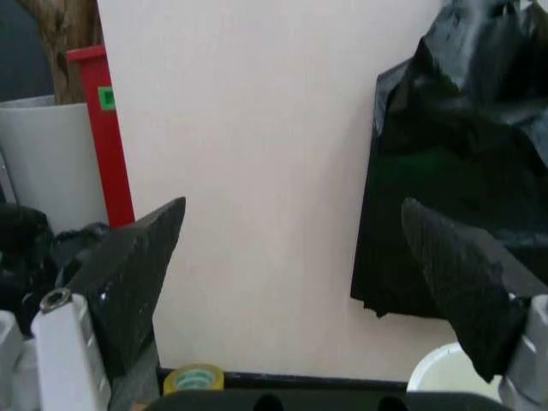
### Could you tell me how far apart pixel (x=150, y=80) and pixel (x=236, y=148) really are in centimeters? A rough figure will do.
17

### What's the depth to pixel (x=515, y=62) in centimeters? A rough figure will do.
36

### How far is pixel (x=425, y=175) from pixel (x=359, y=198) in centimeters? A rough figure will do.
12

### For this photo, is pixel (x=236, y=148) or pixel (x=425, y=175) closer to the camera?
pixel (x=425, y=175)

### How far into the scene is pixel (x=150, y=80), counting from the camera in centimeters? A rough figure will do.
47

